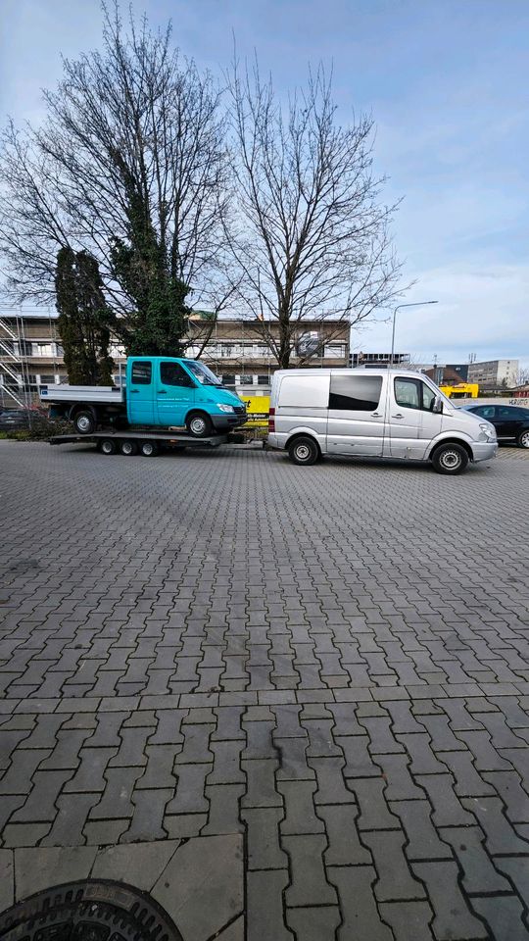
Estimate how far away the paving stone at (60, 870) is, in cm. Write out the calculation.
Edges: (14, 867), (92, 866)
Actual span: about 30.6 cm
Span in pixels = sqrt((92 - 14)^2 + (867 - 866)^2) = 78 px
Focal length: about 470 px
Depth = focal length * actual span / span in pixels = 470 * 30.6 / 78 = 184.4 cm
